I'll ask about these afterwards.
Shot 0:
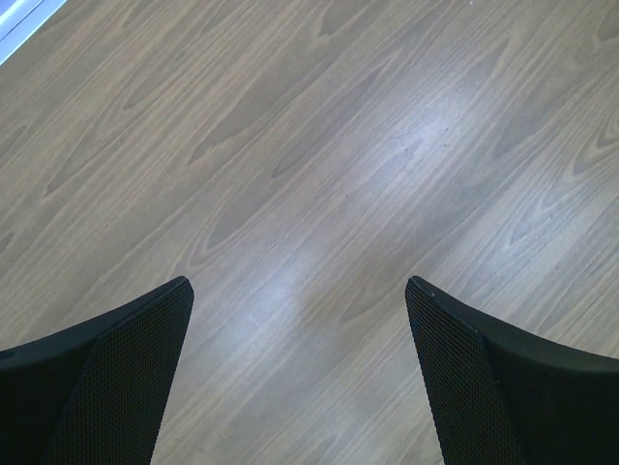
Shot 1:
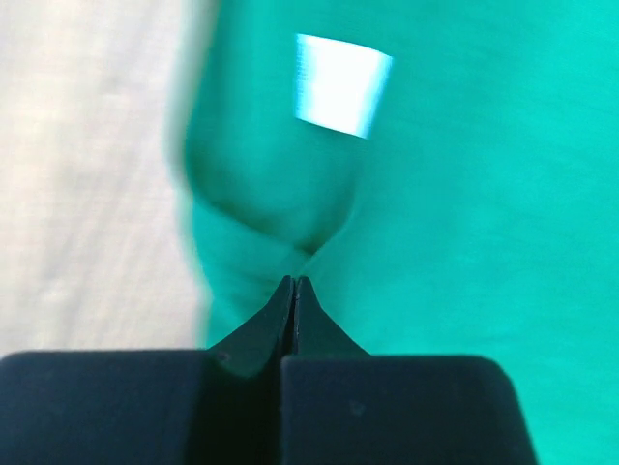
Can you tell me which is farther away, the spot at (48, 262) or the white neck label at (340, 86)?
spot at (48, 262)
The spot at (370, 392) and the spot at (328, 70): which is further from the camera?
spot at (328, 70)
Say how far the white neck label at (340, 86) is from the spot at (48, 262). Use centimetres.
18.9
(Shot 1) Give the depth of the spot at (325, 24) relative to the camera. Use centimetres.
15.2
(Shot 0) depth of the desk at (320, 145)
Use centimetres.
38.0
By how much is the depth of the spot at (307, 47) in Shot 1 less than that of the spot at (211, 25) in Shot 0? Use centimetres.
24.3
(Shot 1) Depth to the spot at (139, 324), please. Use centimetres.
22.0
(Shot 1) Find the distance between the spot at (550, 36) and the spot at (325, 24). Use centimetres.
8.6
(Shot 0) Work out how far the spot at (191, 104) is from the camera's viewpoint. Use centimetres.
39.2
